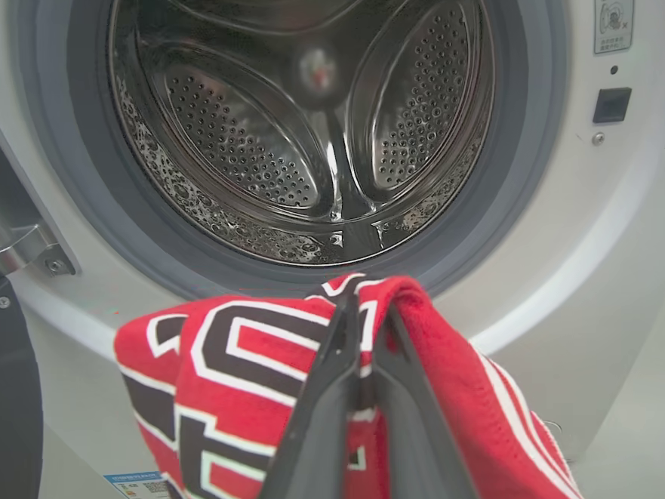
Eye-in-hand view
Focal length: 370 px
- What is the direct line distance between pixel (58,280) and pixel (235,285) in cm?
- It's about 13.2 cm.
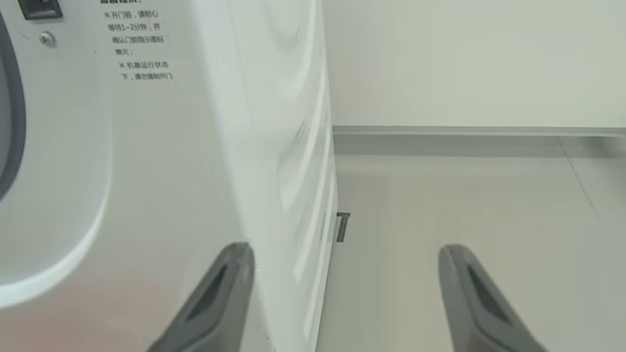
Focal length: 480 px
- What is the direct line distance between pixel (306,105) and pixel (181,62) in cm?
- It's about 31.8 cm.
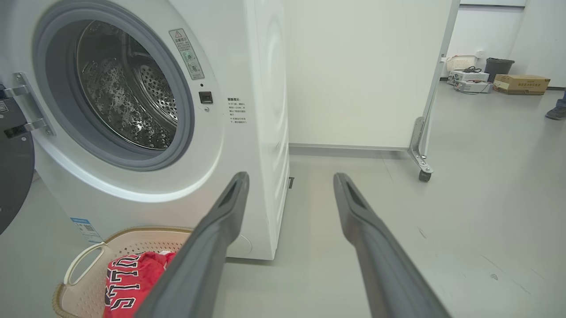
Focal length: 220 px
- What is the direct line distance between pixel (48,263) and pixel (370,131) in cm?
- It's about 132.1 cm.
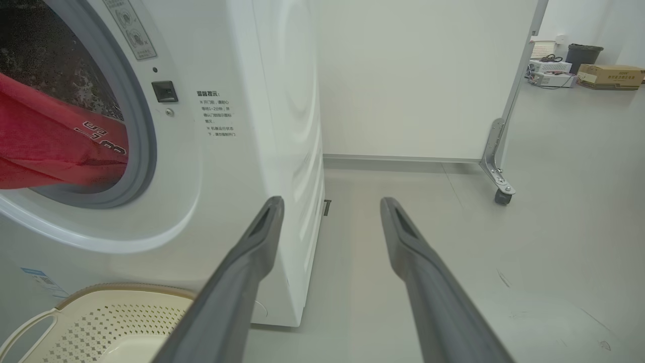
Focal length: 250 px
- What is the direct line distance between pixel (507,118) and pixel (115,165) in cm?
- It's about 104.8 cm.
